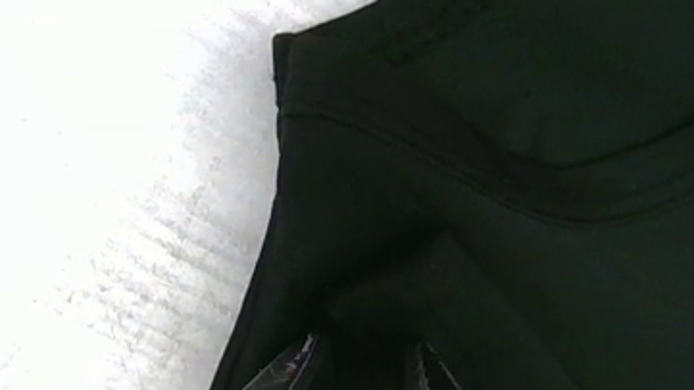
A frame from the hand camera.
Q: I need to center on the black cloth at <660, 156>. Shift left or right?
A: I'm going with right.
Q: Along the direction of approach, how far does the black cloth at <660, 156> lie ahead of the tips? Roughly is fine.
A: About 3 cm, forward only.
